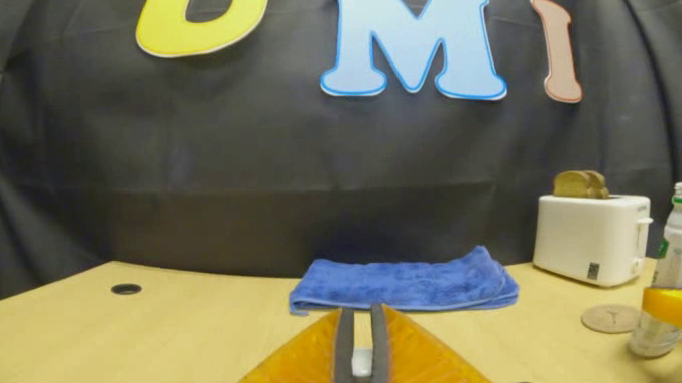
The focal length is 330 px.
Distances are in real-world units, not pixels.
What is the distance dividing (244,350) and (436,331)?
0.794 ft

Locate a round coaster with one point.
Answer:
[610, 316]

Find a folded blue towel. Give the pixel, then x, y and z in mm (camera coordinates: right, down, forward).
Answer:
[405, 282], at (101, 167, 492)

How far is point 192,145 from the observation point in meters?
0.557

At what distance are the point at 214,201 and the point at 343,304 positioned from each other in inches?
12.31

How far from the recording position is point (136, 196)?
1.832 feet

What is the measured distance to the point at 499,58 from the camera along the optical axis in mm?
577

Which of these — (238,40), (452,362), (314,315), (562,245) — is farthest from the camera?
(238,40)

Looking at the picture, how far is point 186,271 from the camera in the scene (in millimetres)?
600

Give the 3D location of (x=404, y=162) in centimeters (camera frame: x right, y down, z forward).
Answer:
(11.4, -5.8, 57.3)

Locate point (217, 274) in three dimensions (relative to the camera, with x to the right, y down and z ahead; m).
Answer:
(-0.250, 0.194, 0.602)

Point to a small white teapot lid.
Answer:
[363,363]

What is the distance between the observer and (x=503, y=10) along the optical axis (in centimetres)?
57.2

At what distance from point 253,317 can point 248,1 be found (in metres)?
0.667

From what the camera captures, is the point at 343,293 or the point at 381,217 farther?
the point at 381,217

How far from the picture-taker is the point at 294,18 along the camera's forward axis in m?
0.554

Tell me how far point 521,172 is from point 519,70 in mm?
258

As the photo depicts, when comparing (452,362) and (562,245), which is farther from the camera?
(562,245)

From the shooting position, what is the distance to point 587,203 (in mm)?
433

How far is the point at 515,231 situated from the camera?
1.962 feet
